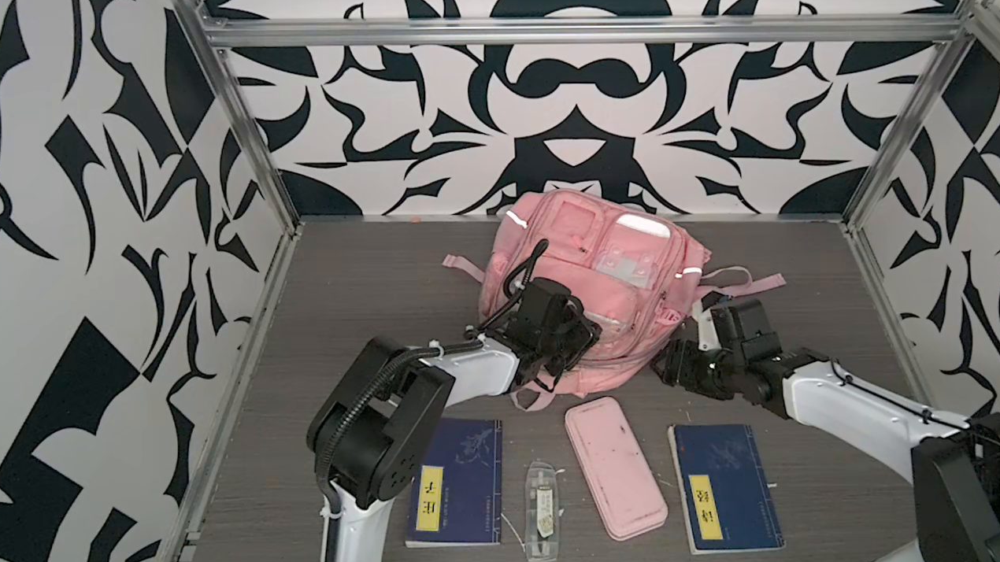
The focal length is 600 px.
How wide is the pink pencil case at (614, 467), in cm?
9.2
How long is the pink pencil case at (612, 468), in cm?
22.1
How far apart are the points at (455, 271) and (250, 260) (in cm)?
39.3
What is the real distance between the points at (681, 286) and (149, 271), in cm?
84.5
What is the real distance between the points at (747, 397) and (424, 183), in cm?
78.0
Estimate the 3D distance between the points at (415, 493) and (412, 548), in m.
0.072
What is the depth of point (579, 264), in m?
1.113
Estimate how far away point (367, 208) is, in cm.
126.9
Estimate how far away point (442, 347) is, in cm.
59.8
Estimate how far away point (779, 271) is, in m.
1.143
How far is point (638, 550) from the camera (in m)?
0.834
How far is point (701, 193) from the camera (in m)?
1.248
